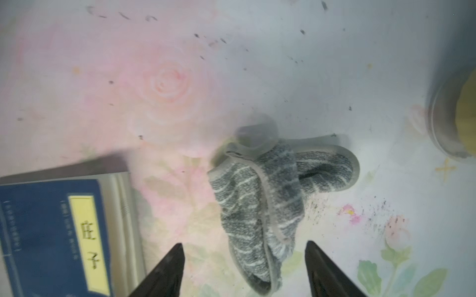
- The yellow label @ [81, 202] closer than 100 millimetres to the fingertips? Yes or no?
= no
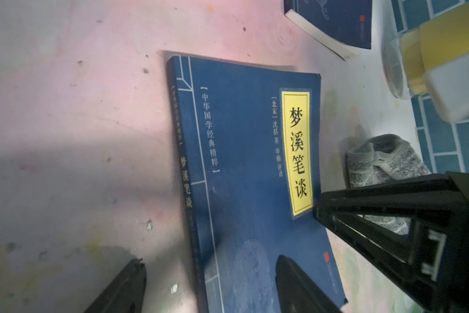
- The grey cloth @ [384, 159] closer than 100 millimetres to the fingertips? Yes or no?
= no
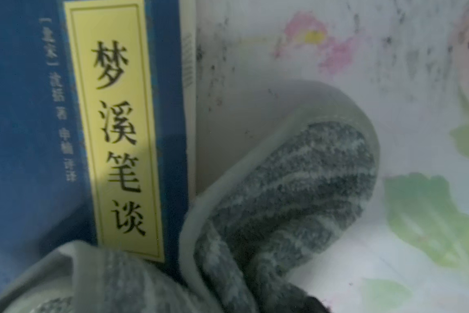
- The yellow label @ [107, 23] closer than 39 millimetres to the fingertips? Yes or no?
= no
